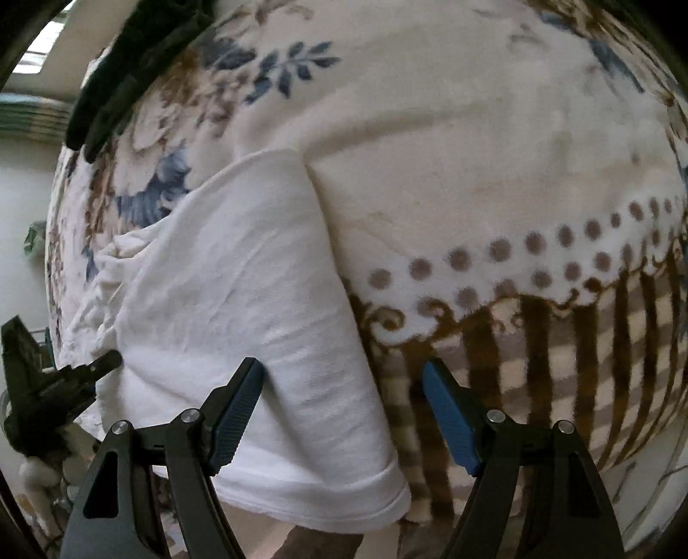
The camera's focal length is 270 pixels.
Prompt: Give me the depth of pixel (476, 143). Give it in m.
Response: Roughly 0.106 m.

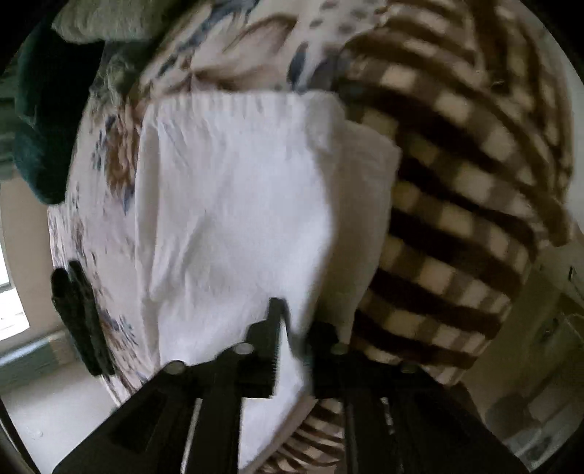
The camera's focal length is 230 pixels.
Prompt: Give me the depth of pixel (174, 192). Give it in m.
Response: Roughly 0.158 m.

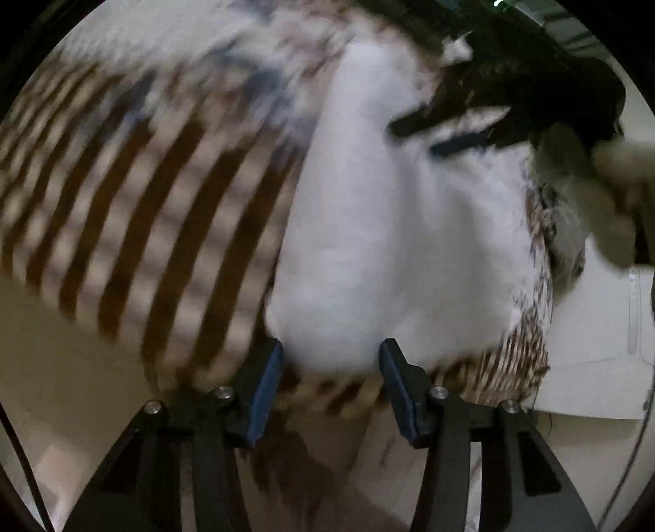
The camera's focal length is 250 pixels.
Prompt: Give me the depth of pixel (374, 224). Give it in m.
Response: Roughly 0.150 m.

